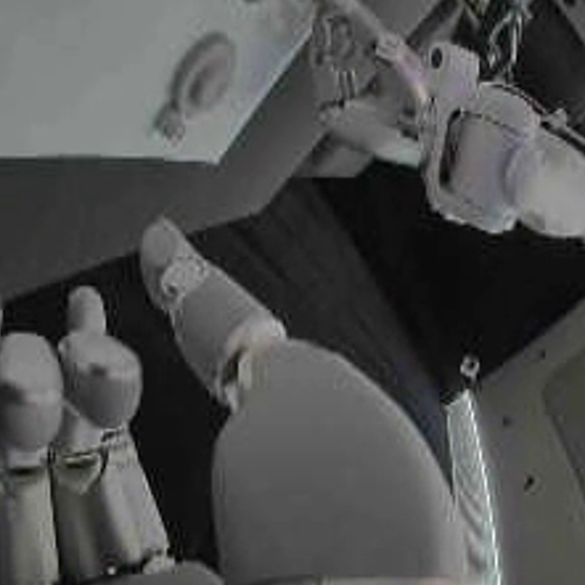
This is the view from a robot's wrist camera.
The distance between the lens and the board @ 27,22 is 11.5 cm.
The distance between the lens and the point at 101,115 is 19.9 cm.
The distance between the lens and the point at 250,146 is 50.3 cm.
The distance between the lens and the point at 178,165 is 36.9 cm.
